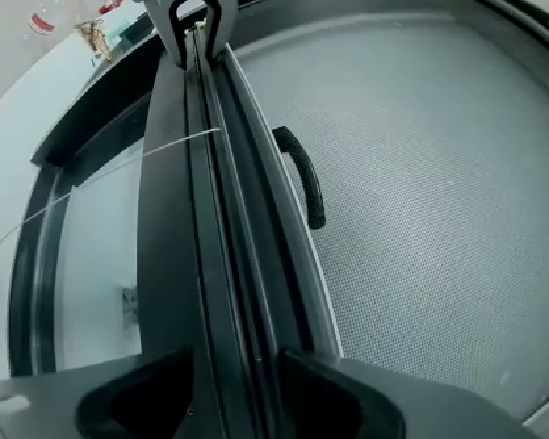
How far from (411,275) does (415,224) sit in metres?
0.064

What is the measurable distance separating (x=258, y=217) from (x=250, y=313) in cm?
5.3

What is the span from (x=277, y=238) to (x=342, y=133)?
273 mm

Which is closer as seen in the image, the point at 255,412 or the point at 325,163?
the point at 255,412

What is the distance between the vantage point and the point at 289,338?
0.291 feet

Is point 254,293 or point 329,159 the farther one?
point 329,159

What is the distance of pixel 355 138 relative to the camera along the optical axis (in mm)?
299

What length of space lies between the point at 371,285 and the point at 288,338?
0.134 metres

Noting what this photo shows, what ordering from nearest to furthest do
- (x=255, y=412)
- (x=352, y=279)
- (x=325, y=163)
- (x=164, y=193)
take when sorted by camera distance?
(x=255, y=412) → (x=164, y=193) → (x=352, y=279) → (x=325, y=163)

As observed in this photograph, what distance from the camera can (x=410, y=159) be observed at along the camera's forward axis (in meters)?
0.266

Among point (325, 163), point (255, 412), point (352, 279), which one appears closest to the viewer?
point (255, 412)

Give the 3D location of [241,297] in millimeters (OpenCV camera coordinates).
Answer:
(-17, 41, 98)

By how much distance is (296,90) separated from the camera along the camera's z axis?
1.225 feet

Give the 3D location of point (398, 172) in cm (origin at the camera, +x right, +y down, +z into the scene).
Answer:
(16.4, -6.4, 25.0)

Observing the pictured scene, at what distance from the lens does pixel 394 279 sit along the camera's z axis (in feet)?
0.671

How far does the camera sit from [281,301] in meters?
0.096

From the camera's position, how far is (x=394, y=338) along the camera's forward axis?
17.3 centimetres

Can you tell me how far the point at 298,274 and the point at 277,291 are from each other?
0.014 m

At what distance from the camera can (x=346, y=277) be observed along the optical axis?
7.36 inches

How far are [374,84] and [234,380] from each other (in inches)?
19.31

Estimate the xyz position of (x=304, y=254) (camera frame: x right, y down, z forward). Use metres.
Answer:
(0.016, 0.018, 0.104)

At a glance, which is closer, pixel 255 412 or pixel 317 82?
pixel 255 412

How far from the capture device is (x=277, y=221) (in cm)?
11.1
